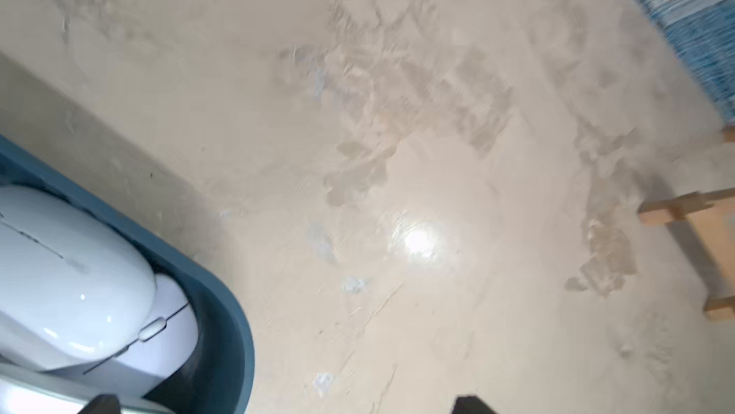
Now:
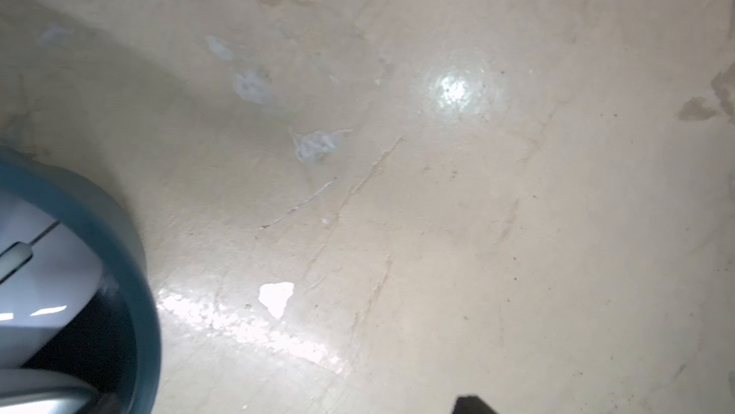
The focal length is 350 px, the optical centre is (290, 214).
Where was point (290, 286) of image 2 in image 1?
[332, 375]
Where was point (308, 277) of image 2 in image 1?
[343, 371]
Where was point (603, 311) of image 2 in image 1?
out of view
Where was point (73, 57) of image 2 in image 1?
[236, 224]
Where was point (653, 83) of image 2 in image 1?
[545, 265]
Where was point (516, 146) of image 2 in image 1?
[469, 296]
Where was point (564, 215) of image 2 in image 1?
[503, 346]
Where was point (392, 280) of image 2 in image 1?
[396, 380]
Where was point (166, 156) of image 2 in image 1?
[272, 281]
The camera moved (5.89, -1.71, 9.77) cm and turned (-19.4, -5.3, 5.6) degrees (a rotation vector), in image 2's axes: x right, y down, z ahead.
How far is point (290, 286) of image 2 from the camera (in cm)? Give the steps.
In image 1: (332, 375)
Lens distortion: small, but non-square pixels can throw off triangulation
Estimated depth ~ 16.6 cm
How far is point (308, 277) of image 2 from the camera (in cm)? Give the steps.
In image 1: (343, 371)
Lens distortion: small, but non-square pixels can throw off triangulation
Estimated depth ~ 16.7 cm
